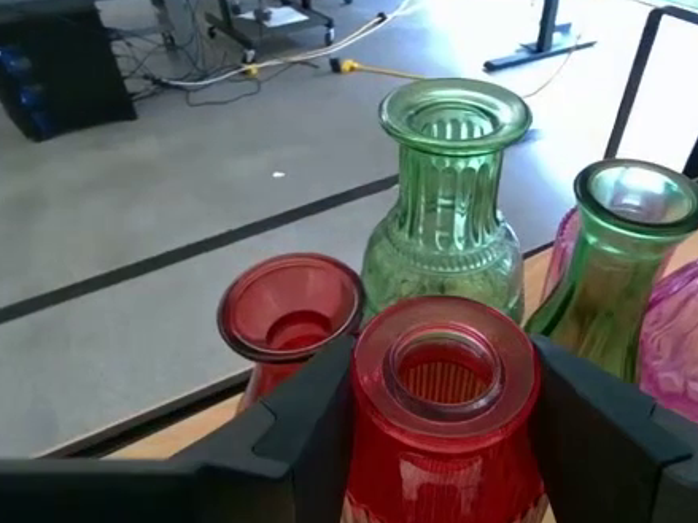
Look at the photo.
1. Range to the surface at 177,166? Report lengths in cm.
208.3cm
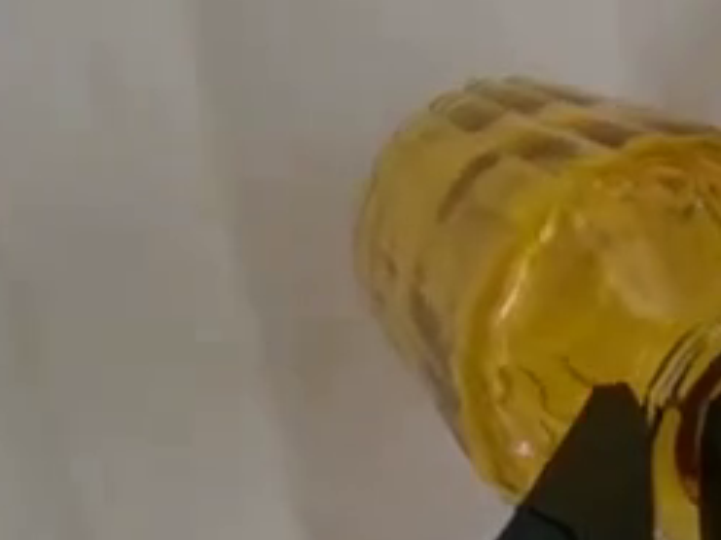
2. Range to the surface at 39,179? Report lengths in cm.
22.1cm
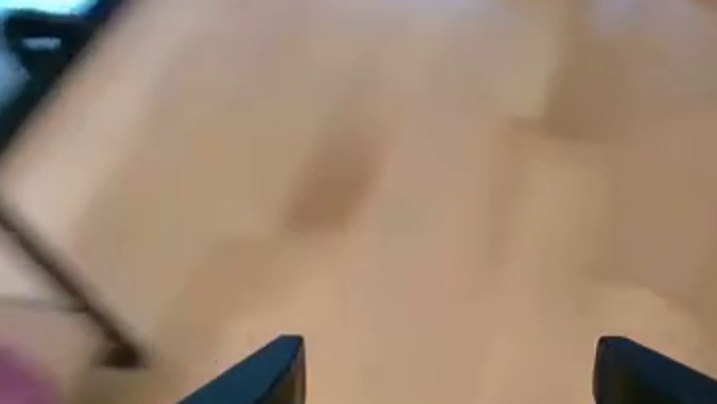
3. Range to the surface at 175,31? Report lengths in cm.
57.0cm
